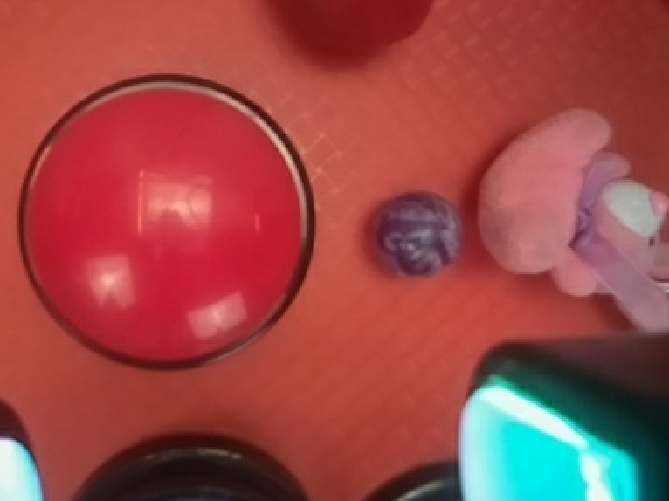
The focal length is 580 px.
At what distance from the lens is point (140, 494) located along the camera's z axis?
0.520ft

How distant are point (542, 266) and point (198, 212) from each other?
99mm

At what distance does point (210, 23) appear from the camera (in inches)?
6.91

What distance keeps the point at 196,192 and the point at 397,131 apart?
0.261 feet

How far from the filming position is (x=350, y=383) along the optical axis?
193mm

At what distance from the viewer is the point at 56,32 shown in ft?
0.538

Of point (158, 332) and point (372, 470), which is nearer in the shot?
point (158, 332)

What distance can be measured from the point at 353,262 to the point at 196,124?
7.3 centimetres

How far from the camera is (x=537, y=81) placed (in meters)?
0.202

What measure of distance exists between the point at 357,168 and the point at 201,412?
93 mm

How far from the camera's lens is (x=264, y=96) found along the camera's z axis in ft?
0.592

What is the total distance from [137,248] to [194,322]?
0.94 inches

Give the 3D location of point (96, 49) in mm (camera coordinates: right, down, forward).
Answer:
(-73, -62, 167)

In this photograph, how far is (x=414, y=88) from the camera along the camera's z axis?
0.630ft

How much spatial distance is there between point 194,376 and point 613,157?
14.4 centimetres

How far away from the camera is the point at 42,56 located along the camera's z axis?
0.536ft

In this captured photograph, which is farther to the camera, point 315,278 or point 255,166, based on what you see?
point 315,278

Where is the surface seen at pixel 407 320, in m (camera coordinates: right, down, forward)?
(0.024, 0.023, 0.196)

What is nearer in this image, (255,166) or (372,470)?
(255,166)

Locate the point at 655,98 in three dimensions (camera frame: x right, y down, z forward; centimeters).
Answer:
(11.6, -5.4, 21.3)

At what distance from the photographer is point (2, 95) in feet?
0.528
